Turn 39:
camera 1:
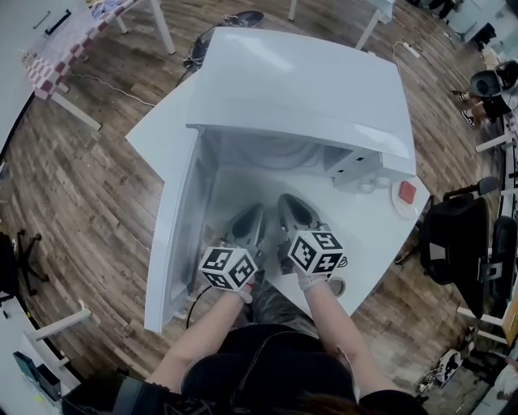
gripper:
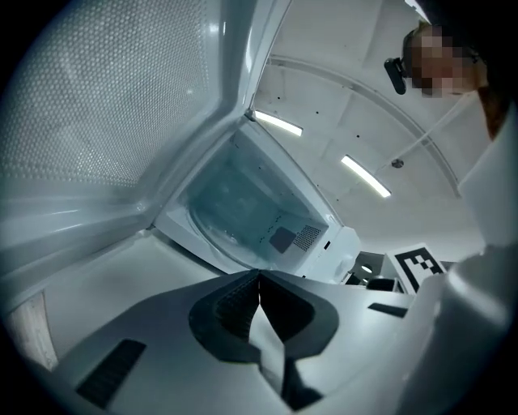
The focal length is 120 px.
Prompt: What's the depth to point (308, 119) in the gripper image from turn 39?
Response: Roughly 246.7 cm.

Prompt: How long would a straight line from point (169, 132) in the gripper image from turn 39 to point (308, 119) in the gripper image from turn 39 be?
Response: I'd say 345.9 cm.

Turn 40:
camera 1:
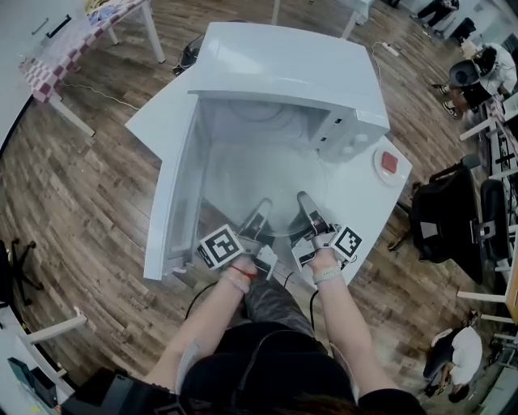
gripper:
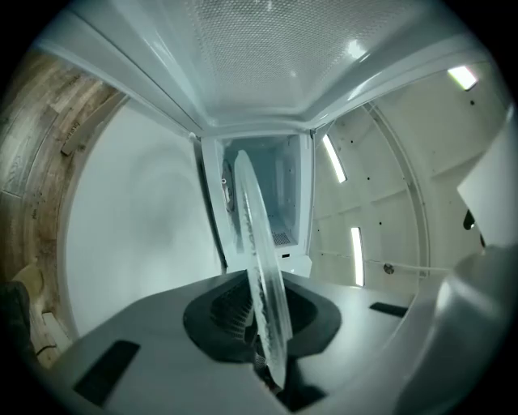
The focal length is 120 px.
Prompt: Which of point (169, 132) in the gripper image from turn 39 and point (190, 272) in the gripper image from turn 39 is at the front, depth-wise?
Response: Point (169, 132) in the gripper image from turn 39 is the nearer one.

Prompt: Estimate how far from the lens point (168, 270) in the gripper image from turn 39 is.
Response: Estimated at 13.4 cm.

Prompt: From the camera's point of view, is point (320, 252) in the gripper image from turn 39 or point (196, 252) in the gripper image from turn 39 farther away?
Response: Point (320, 252) in the gripper image from turn 39 is deeper.

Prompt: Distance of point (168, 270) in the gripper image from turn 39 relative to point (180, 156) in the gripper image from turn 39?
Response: That's roughly 14.8 cm.

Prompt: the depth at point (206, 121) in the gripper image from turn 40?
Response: Point (206, 121) in the gripper image from turn 40 sits about 14.6 cm away.

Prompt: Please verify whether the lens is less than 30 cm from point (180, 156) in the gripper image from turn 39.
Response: Yes

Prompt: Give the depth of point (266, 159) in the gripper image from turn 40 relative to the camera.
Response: Roughly 46.7 cm.

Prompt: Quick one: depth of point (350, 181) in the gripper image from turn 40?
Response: About 272.6 cm.

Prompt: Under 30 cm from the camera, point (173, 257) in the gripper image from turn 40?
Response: Yes

